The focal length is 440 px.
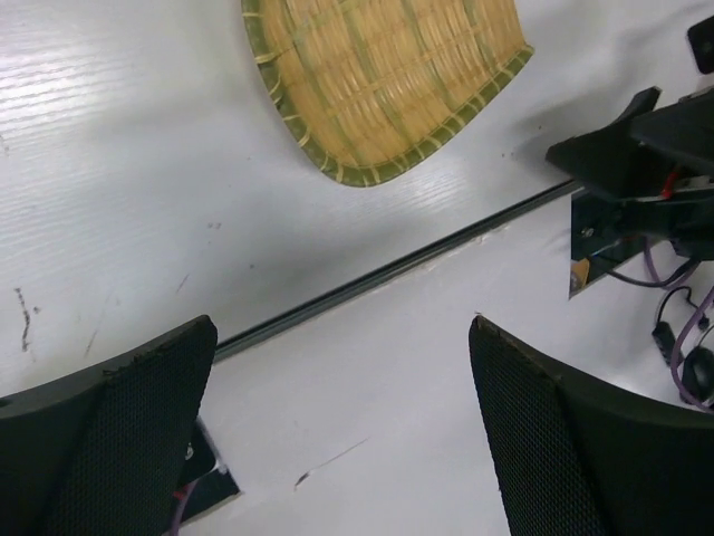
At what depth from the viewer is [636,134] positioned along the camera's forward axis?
0.266 m

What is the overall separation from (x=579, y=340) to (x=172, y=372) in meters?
0.548

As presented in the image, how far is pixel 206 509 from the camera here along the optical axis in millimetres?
358

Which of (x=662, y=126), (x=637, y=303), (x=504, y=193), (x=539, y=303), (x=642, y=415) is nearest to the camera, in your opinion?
(x=642, y=415)

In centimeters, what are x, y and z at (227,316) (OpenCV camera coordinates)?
(-9.5, 3.2, 31.9)

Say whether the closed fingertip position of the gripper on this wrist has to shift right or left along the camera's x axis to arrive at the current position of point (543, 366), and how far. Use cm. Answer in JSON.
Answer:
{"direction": "right", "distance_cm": 4.8}

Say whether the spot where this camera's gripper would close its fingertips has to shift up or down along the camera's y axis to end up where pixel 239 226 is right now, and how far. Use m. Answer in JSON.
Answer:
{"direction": "up", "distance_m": 0.049}

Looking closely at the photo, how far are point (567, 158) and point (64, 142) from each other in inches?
14.08

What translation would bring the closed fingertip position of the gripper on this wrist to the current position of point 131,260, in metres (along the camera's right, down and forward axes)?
(-0.138, -0.024, 0.127)

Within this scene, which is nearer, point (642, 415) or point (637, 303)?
point (642, 415)

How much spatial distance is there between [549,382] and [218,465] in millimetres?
327

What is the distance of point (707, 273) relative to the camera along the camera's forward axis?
662 mm

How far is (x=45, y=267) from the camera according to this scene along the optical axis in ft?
0.838

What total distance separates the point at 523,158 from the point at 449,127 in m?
0.127

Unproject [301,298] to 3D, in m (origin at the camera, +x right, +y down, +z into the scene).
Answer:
(-0.043, 0.021, 0.345)

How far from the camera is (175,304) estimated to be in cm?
29.8

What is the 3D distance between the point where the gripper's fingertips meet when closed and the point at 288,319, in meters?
0.198

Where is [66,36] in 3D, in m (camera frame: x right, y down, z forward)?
(-0.153, -0.124, 0.229)

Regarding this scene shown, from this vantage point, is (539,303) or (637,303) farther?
(637,303)

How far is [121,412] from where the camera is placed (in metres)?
0.089

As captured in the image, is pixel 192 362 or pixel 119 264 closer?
pixel 192 362

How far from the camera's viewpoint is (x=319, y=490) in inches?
16.19

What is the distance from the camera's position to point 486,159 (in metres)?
0.392

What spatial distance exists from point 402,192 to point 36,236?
0.251 m

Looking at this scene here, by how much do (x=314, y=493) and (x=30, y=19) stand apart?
40.4 centimetres

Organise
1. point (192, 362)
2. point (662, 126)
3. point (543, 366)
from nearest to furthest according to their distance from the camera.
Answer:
point (543, 366) < point (192, 362) < point (662, 126)

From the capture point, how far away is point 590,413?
70 mm
